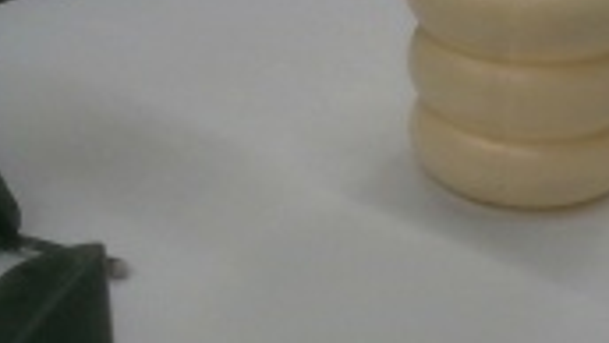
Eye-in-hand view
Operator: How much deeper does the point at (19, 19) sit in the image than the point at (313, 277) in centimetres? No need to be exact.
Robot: ~27 centimetres.
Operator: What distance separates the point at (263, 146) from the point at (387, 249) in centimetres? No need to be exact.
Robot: ~10 centimetres.
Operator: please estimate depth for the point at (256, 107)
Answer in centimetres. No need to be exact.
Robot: ~42 centimetres.
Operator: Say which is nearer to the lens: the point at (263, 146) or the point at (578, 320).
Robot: The point at (578, 320).
